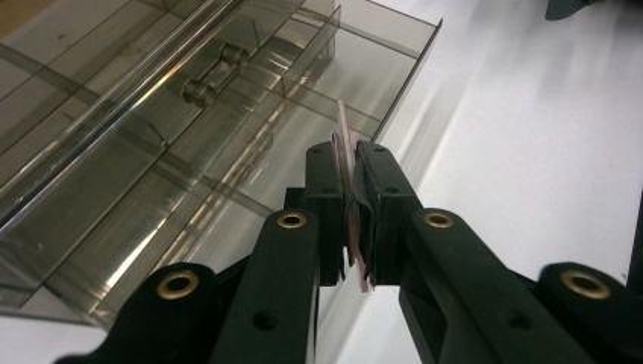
depth of pixel [203, 219] (cm): 19.4
closer to viewer pixel [408, 267] vs pixel [61, 182]: pixel [408, 267]
distance camera to pixel [434, 314] (cm): 6.9
direct distance pixel [203, 219]–the thin pinkish flat card at pixel [351, 199] (cm): 12.9
